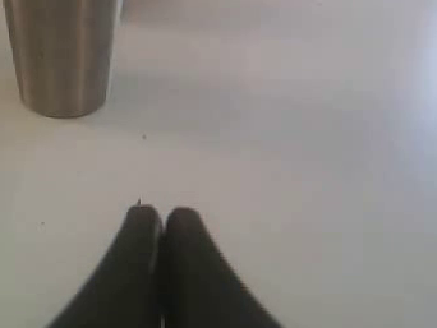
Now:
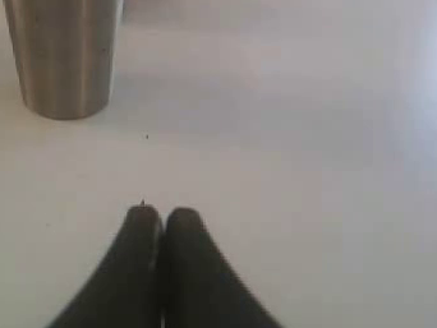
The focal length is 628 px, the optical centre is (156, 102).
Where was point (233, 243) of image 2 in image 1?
[229, 245]
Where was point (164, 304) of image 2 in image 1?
on the gripper
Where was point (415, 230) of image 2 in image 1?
[412, 235]
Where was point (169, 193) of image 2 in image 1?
[167, 193]
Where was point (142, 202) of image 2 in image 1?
[139, 202]
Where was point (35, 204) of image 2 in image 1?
[31, 203]
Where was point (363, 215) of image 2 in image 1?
[360, 219]
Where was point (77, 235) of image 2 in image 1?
[73, 235]
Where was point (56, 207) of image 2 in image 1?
[53, 206]
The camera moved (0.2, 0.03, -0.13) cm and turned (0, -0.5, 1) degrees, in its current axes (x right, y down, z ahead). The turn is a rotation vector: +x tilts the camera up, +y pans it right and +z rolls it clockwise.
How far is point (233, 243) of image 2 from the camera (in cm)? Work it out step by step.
Match in image 1: (229, 245)
Lens distortion: small
Without the rotation = (229, 245) rotated by (0, 0.5, -1) degrees = (237, 244)
Disparity in x = 237 - 233 = 4 px, too small to triangulate
Depth ≈ 32.6 cm
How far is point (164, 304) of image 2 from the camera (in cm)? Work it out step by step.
Match in image 1: it moves with the camera, so can't triangulate
Depth ≈ 9.9 cm
